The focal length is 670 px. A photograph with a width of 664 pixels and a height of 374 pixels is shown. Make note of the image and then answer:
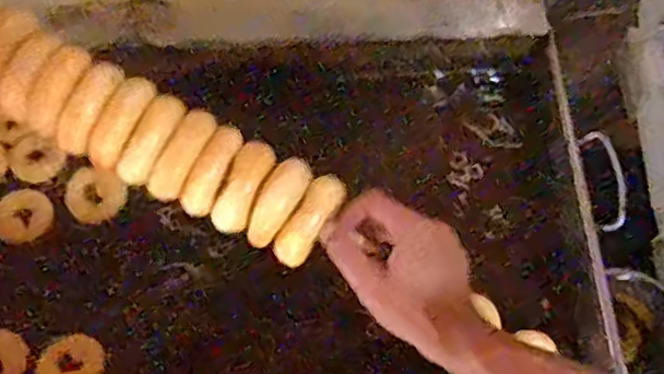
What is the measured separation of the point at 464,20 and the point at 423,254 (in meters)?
0.503

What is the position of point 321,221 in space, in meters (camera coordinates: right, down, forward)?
(-0.008, 0.027, 0.537)

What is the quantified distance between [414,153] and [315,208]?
0.439 m

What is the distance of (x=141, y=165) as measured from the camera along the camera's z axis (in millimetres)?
513

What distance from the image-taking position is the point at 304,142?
97.7cm

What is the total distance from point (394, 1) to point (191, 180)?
1.698ft

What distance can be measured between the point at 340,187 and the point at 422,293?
107 millimetres

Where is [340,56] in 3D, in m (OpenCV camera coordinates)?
(0.013, -0.188, 0.955)

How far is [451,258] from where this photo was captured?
51.8 cm

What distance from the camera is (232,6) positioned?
3.047 ft

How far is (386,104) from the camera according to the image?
95.3 centimetres

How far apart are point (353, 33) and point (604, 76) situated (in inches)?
13.68

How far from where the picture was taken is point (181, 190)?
1.702 ft

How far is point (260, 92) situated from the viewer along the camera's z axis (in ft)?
3.143

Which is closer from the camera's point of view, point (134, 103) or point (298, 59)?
point (134, 103)

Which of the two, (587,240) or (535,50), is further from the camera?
(535,50)

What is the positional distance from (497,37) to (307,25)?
26.5 cm

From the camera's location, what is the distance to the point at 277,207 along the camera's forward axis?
1.726 ft

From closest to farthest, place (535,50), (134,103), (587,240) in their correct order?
(134,103) → (587,240) → (535,50)

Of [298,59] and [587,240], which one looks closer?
[587,240]

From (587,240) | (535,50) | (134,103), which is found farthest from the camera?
(535,50)

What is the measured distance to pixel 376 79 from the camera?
0.955 meters

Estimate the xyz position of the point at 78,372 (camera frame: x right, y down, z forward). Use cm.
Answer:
(-30.9, 22.6, 82.9)
